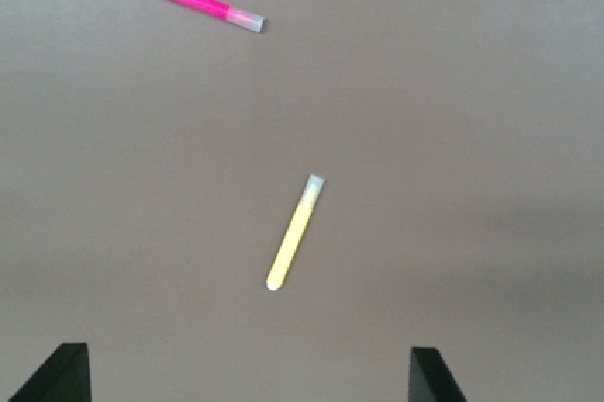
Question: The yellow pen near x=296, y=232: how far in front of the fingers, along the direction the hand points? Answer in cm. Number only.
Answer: 40.9

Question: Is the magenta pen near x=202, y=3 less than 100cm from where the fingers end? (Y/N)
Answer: Y.

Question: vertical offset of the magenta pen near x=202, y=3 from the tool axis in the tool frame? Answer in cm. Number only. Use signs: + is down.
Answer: -17.4

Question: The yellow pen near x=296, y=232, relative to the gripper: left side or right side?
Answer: right

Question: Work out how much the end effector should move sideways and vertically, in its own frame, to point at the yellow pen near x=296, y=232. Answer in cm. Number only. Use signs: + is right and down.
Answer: 2.1, 6.2

